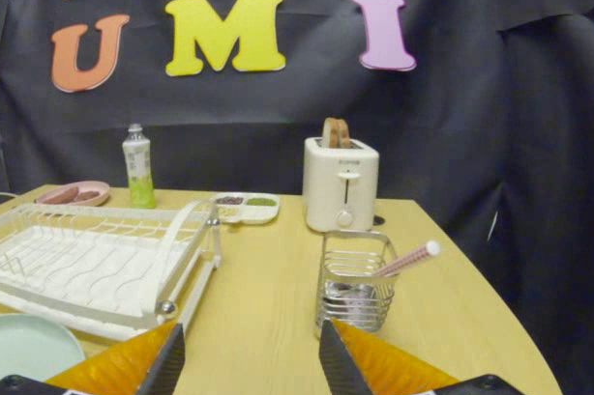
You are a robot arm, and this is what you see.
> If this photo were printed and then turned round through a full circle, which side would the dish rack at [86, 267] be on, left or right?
left
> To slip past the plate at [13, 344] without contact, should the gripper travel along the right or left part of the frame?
right
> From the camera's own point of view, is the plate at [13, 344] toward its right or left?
left
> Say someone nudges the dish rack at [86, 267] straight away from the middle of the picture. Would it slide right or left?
left
